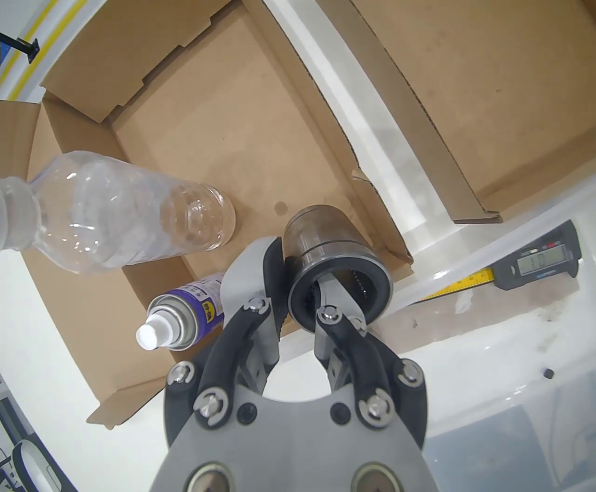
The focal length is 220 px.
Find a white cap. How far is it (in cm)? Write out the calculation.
Pixel: (160, 330)
Opposite edges: (143, 348), (174, 316)
Size in pixels = sqrt((174 - 143)^2 + (348 - 316)^2) = 45 px
Physical size: about 2.7 cm
Depth = focal length * physical size / size in pixels = 220 * 2.7 / 45 = 13.2 cm
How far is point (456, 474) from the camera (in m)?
0.225
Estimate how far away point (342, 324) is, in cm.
8.9
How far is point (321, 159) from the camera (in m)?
0.209
